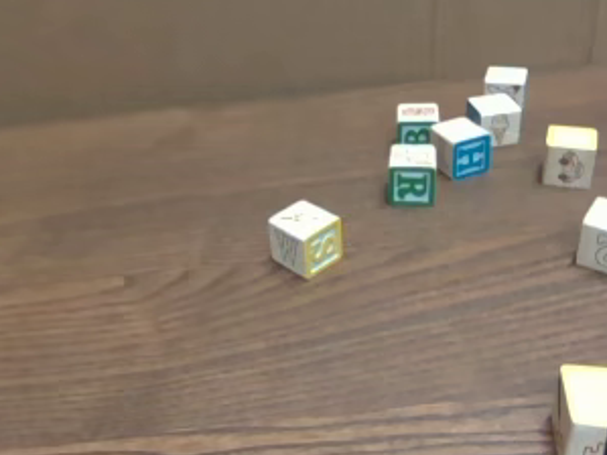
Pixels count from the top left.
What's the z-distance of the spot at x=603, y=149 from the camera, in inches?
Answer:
About 19.3 in from the camera.
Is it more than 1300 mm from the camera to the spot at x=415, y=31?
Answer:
No
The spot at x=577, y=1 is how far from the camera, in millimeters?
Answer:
Looks like 596 mm.
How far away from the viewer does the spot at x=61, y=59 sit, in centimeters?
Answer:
60.4 cm, roughly.
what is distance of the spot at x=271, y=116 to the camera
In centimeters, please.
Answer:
Close to 58.1 cm.
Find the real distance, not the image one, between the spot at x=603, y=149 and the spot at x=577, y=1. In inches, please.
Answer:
It's about 7.2 in.
